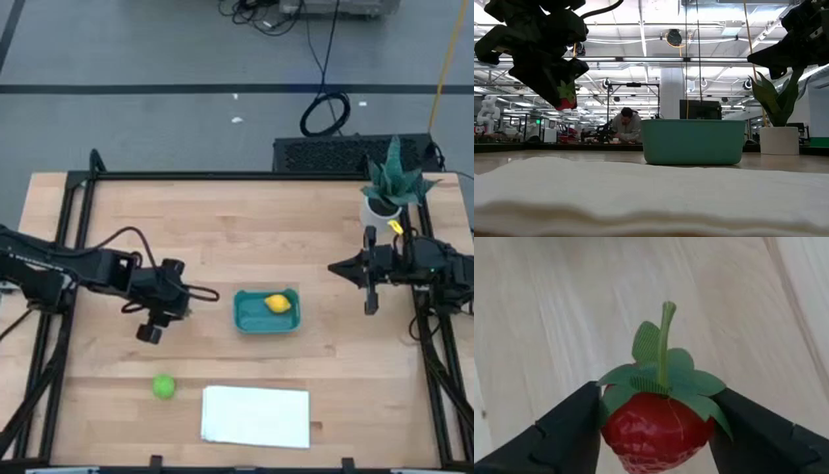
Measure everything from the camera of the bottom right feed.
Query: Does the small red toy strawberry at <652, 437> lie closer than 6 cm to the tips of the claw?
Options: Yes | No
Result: Yes
